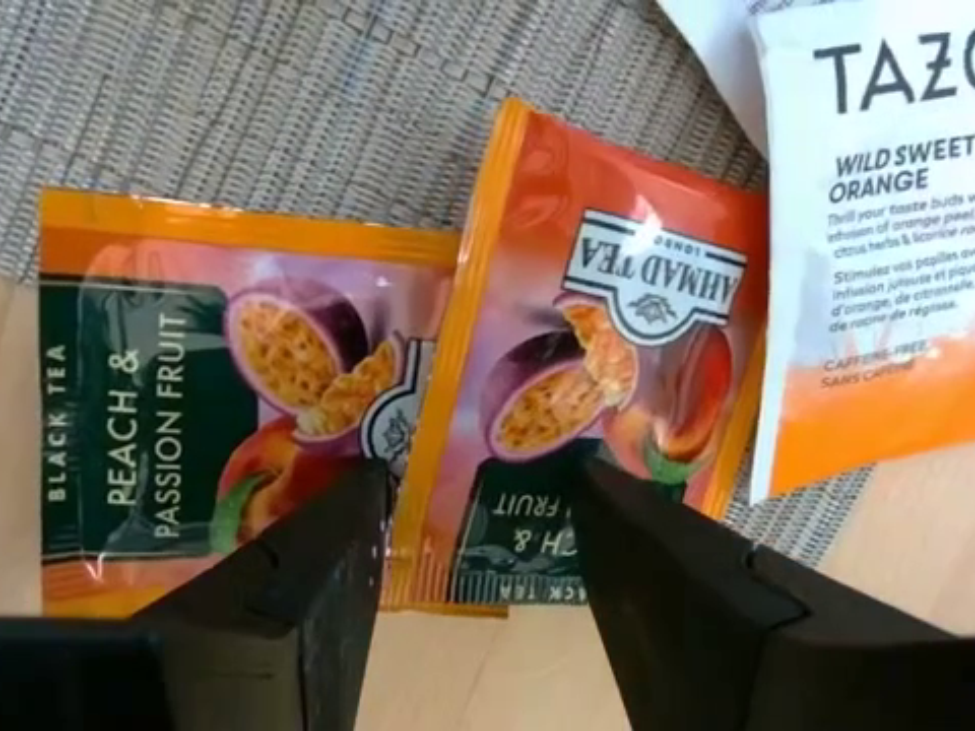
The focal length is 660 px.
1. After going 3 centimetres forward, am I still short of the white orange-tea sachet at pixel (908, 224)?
nope
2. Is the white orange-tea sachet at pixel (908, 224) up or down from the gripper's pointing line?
up
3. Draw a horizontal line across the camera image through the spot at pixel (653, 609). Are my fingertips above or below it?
above
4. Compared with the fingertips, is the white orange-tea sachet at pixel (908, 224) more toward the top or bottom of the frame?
top
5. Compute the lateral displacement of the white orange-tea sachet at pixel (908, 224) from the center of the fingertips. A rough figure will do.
right 8 centimetres
